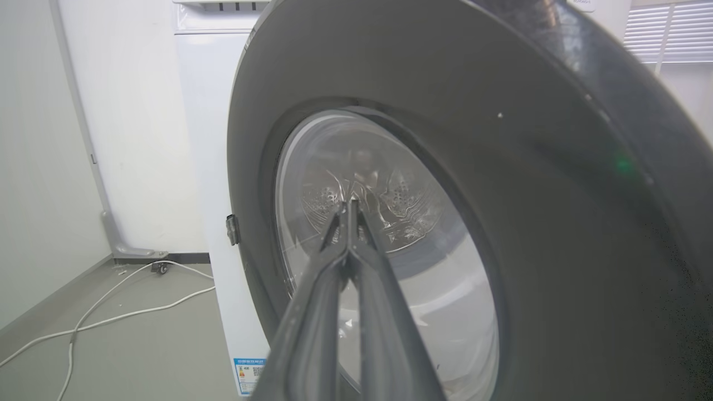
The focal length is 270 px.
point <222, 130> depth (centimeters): 41
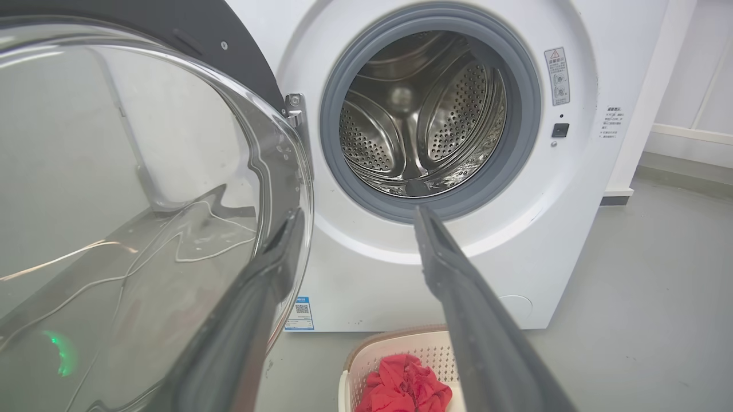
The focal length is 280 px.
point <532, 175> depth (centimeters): 47
